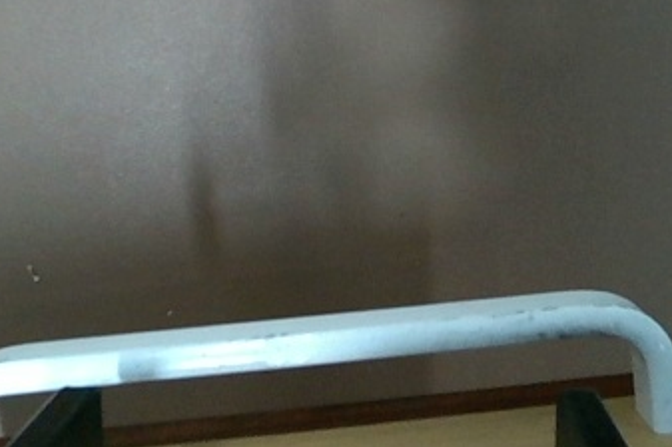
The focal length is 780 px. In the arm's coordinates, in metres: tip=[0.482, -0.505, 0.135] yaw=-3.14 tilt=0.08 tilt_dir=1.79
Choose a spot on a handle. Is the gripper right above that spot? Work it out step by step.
Handle: at (304, 358)
Spot straight below the gripper: (346, 213)
Error right in the picture: about -0.006 m
Error up in the picture: about 0.007 m, after correcting for the viewing angle (in raw pixels, the point is below the landing spot)
Picture right, in the arm's axes = (cos(yaw), sin(yaw)) = (cos(-3.14), sin(-3.14)) = (-1.000, -0.002)
Picture up, in the arm's axes = (-sin(yaw), cos(yaw)) = (0.002, -1.000)
Move = error right * picture right + error up * picture up = -0.006 * (-1.000, -0.002) + 0.007 * (0.002, -1.000) = (0.006, -0.007) m
New position = tip + move = (0.482, -0.505) + (0.006, -0.007) = (0.488, -0.512) m
Length of the move = sqrt(0.006^2 + (-0.007)^2) = 0.009 m
Lined up (within 0.02 m)? 0.009 < 0.02, so yes
